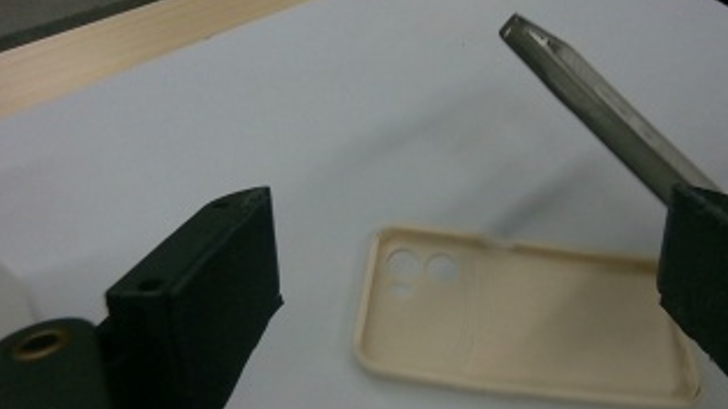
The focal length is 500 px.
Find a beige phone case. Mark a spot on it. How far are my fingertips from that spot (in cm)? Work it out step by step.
Where the fingertips would meet: at (471, 211), depth ≈ 11.4 cm
Beige phone case: at (525, 320), depth ≈ 26.2 cm
Forward = object depth - fingertip depth = 26.2 - 11.4 = 14.8 cm
Right of the fingertips ≈ 4.1 cm
Down from the fingertips ≈ 6.6 cm
Total distance = √(forward² + right² + down²) = √(14.8² + 4.1² + 6.6²) = 16.7 cm
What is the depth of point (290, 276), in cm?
26.6
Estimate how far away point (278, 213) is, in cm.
28.9
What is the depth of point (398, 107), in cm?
35.0
